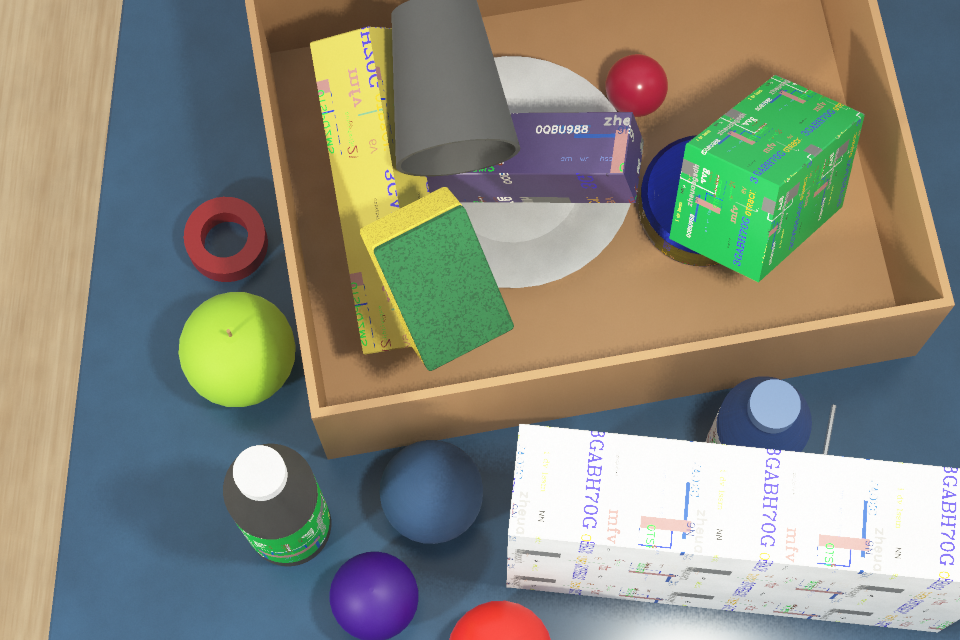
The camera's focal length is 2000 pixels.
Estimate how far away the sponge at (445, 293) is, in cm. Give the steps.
Real size ≈ 9.9 cm
Endpoints: (405, 206), (471, 350)
Size in the image = √((471 − 405)² + (350 − 206)²) = 158 px
Depth = focal length × real size / size in the image = 2000 × 9.9 / 158 = 125.3 cm
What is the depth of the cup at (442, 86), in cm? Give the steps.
Real size ≈ 6.7 cm
Endpoints: (394, 88), (501, 85)
Size in the image = √((501 − 394)² + (88 − 85)²) = 107 px
Depth = focal length × real size / size in the image = 2000 × 6.7 / 107 = 125.2 cm
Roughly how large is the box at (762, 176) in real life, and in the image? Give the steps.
Real size ≈ 13.0 cm
Endpoints: (724, 265), (802, 87)
Size in the image = √((802 − 724)² + (265 − 87)²) = 194 px
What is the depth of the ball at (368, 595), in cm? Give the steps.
Real size ≈ 5.5 cm
Endpoints: (330, 595), (418, 595)
Size in the image = 418 − 330 = 88 px
Depth = focal length × real size / size in the image = 2000 × 5.5 / 88 = 125.0 cm
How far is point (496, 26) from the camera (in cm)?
140.7
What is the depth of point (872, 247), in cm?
136.0
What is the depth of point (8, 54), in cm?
220.2
